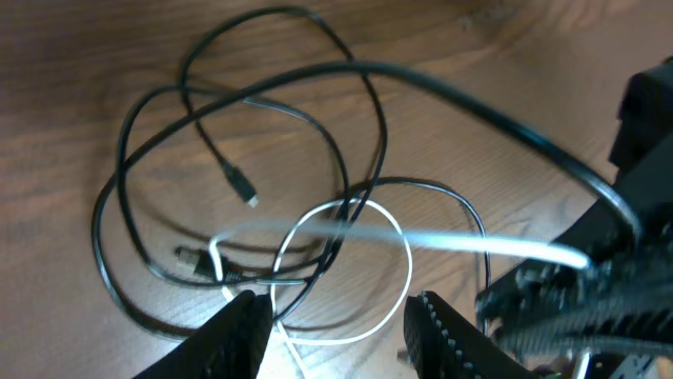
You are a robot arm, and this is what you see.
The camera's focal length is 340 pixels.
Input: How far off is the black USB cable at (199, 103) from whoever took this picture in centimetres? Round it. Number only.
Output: 23
